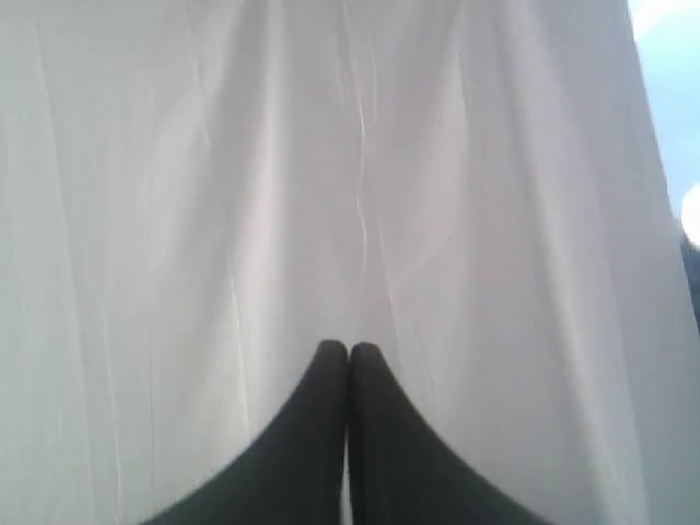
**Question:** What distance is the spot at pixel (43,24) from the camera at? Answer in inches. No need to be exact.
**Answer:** 19 in

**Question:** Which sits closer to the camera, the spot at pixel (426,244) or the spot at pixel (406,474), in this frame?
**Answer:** the spot at pixel (406,474)

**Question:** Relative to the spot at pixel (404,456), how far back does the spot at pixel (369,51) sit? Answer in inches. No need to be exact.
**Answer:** 16 in

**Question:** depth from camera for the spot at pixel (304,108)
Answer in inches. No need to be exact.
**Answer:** 19 in

